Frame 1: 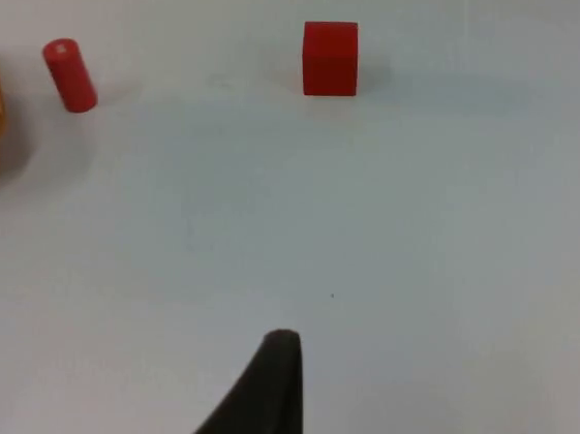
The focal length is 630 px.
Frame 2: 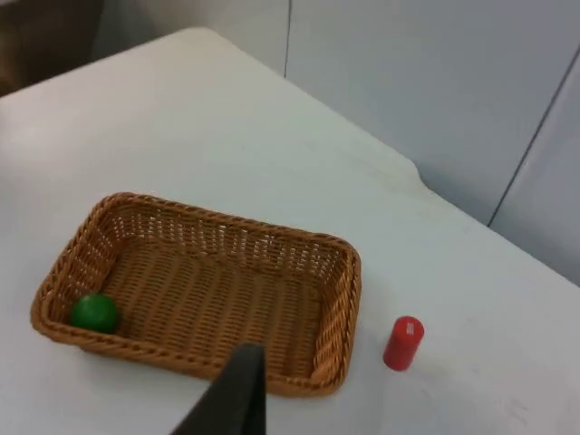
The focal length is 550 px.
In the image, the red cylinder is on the right.
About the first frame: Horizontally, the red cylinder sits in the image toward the left.
